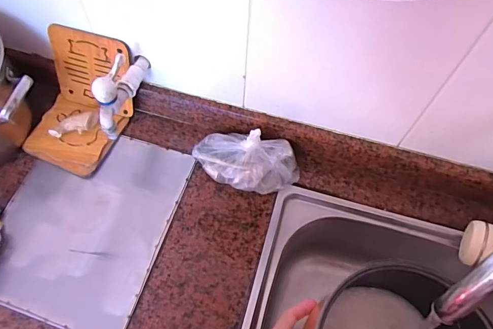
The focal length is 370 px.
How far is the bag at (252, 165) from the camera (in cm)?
58.9
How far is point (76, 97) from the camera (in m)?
0.535
